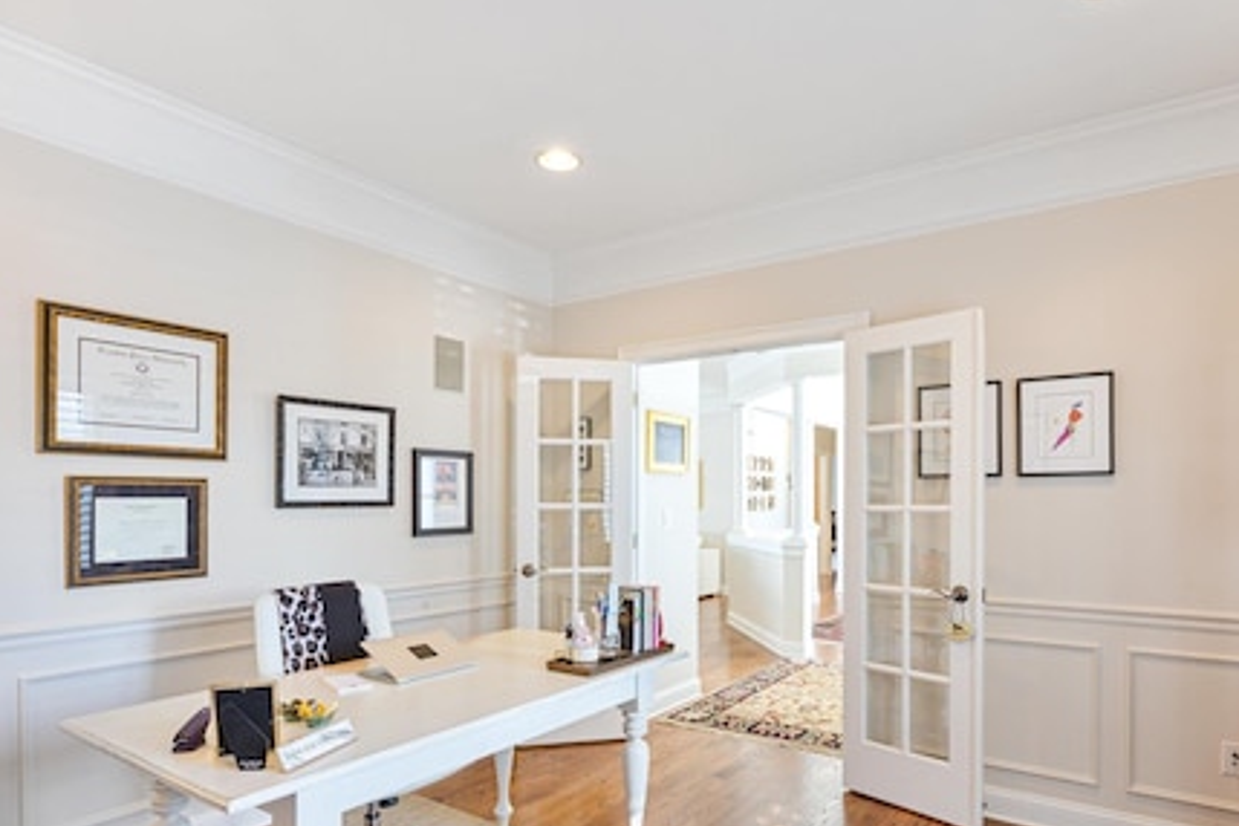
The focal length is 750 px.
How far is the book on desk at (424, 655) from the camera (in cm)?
226.8
